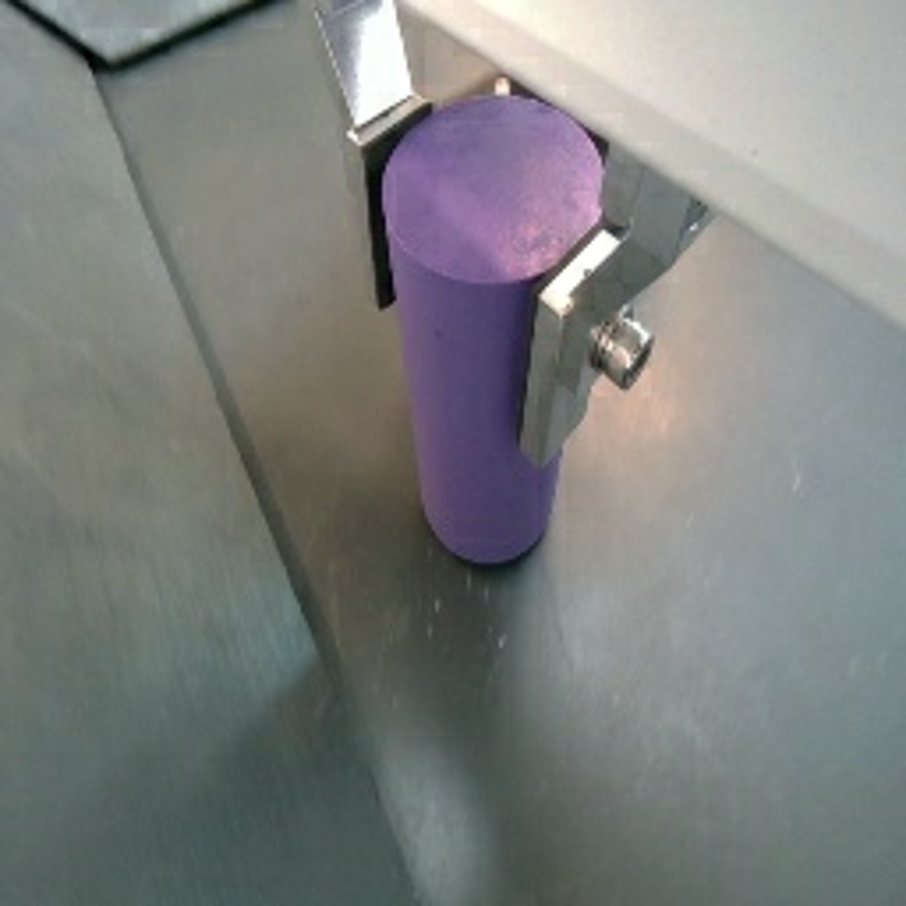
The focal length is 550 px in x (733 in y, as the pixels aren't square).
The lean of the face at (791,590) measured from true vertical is 90°.
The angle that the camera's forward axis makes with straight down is 34°.
